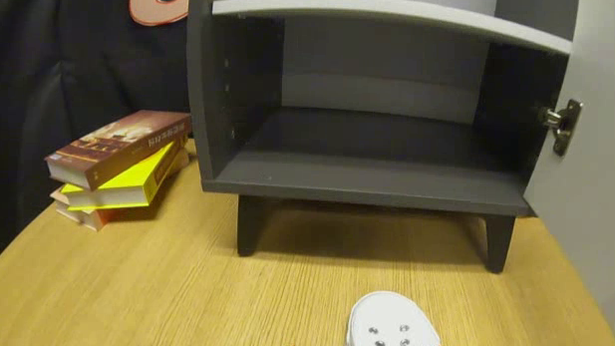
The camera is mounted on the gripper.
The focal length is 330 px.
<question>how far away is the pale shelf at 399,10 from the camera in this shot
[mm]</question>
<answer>226 millimetres</answer>
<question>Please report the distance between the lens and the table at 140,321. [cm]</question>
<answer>28 centimetres</answer>
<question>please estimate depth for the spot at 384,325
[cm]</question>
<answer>24 centimetres</answer>
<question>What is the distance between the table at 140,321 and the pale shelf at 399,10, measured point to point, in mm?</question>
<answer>409 millimetres</answer>
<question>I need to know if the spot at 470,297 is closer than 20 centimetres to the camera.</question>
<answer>no</answer>
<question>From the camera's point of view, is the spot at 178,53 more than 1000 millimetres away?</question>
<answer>no</answer>
